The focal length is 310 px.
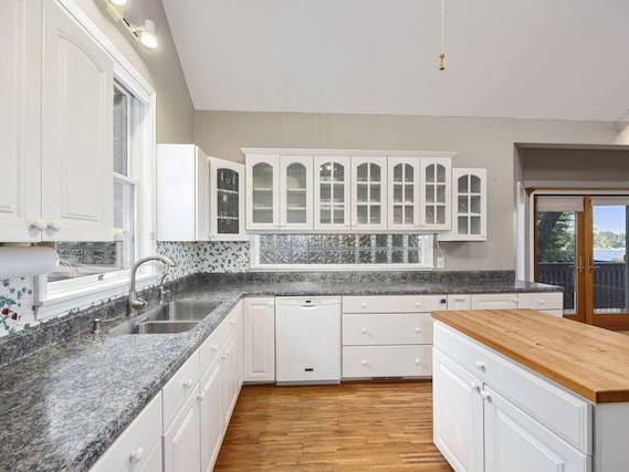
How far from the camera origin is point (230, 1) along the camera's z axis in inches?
99.0

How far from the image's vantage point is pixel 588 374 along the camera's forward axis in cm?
100

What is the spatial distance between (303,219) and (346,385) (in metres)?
1.59

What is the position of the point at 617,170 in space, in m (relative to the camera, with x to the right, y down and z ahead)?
(4.05, -0.87, 4.22)

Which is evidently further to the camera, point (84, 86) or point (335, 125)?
point (335, 125)

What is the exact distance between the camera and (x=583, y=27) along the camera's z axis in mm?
2806

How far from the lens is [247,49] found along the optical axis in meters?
2.81

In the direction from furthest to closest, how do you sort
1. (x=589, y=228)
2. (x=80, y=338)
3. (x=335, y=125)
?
(x=589, y=228)
(x=335, y=125)
(x=80, y=338)

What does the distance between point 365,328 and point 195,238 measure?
1665 millimetres

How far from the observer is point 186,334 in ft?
4.74

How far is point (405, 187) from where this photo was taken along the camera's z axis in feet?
10.2

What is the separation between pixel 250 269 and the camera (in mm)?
3314

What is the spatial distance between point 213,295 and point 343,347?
1233 millimetres

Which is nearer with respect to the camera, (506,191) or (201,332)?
(201,332)

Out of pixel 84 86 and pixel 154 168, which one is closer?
pixel 84 86

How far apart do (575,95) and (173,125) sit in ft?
13.4

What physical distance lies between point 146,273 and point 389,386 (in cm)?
225

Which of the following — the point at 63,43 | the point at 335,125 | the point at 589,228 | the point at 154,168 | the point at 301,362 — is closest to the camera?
the point at 63,43

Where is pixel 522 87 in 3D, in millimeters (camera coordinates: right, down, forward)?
(2133, -1522, 3215)

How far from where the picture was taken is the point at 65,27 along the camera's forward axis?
98cm

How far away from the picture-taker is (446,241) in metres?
3.44

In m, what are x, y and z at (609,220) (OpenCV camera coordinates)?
(4.13, -0.22, 4.41)

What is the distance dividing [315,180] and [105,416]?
253 cm
